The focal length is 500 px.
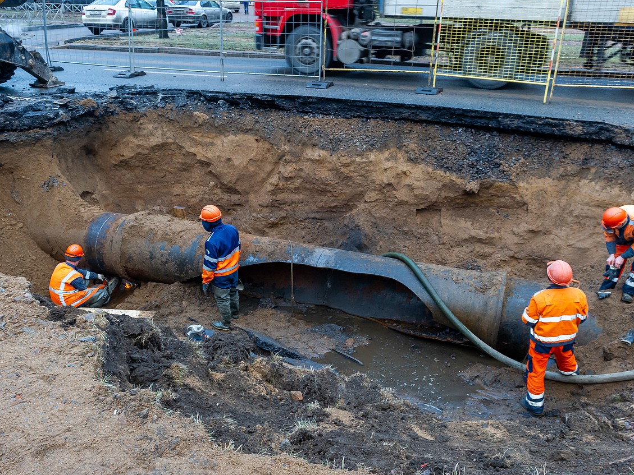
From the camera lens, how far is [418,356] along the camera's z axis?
565 cm

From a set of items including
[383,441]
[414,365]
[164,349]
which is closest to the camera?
[383,441]

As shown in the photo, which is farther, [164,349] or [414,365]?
[414,365]

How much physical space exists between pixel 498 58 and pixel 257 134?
4408 mm

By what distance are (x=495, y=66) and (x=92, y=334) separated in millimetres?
7799

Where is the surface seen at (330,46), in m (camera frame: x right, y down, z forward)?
(0.26, -3.69, 9.64)

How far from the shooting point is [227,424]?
3177 mm

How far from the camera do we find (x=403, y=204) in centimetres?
733

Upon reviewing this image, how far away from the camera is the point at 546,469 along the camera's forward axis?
3.22 meters

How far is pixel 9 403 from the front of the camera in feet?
9.82

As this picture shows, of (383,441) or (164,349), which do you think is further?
(164,349)

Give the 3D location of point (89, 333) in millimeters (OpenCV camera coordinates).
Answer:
(-1686, 712, 3708)

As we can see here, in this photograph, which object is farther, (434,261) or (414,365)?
(434,261)

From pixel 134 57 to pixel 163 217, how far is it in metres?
7.11

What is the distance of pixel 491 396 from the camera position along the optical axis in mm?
5047

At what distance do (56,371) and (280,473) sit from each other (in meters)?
1.67

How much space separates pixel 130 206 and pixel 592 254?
6.82 metres

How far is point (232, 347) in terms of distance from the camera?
15.7ft

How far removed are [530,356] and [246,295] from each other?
3565 mm

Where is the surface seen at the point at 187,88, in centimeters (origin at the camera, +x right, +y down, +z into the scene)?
(-215, -247, 828)

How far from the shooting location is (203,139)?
790 cm

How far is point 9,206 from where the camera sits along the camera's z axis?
692 cm

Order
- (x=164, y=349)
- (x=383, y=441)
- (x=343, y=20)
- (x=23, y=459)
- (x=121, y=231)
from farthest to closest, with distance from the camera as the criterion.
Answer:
(x=343, y=20) > (x=121, y=231) > (x=164, y=349) > (x=383, y=441) > (x=23, y=459)
